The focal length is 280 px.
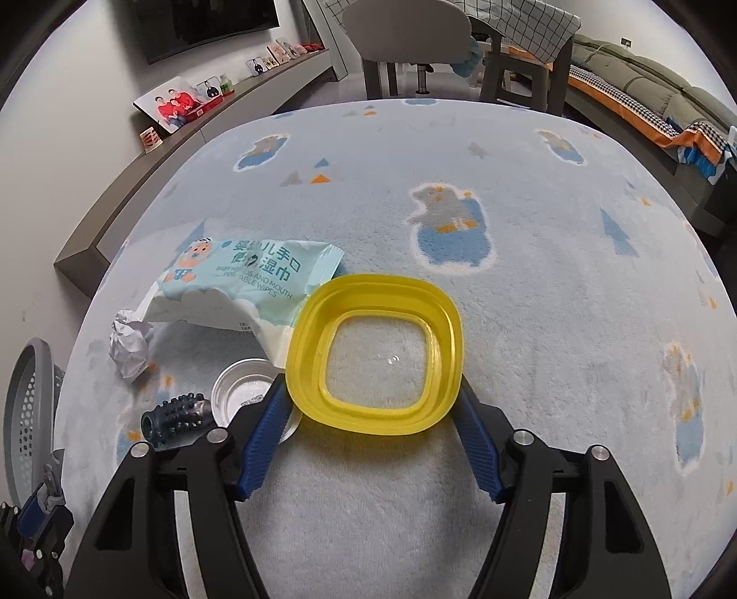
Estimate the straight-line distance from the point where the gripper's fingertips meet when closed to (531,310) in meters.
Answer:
0.095

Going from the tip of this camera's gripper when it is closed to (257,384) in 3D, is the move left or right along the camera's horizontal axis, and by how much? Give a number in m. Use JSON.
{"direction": "left", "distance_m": 0.053}

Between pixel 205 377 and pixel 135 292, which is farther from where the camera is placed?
pixel 135 292

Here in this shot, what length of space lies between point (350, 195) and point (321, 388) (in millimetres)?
145

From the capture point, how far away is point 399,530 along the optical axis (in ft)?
0.298

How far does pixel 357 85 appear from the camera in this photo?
195.3 centimetres

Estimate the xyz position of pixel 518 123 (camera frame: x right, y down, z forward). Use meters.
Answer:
(0.193, -0.248, 0.267)

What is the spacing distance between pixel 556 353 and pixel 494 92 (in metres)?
1.353

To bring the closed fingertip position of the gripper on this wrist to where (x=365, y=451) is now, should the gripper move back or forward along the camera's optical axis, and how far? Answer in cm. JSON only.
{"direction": "back", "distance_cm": 1.9}

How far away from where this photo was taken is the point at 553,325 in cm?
12.9

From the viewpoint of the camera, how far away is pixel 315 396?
0.117 m

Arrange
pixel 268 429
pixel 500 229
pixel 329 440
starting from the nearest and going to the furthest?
pixel 268 429 → pixel 329 440 → pixel 500 229

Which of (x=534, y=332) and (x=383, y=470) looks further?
(x=534, y=332)

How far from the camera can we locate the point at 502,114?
0.284 meters

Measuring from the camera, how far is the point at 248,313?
0.367 ft

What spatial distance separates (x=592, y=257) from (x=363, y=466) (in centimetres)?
19.2

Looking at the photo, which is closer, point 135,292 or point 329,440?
point 329,440

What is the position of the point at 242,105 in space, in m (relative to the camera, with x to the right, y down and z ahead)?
(-0.525, -0.864, 0.841)

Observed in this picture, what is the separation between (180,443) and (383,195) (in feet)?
0.682

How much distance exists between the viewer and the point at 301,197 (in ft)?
0.672

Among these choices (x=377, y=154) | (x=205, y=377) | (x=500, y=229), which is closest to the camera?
(x=205, y=377)

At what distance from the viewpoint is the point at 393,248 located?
0.166 m

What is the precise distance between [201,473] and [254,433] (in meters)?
0.024

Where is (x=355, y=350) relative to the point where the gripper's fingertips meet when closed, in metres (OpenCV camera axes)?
(-0.008, -0.020, 0.006)

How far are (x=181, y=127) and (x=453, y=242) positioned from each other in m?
1.134

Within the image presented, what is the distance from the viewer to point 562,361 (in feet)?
0.389

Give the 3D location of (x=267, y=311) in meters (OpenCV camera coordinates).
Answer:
(-0.043, -0.001, 0.114)
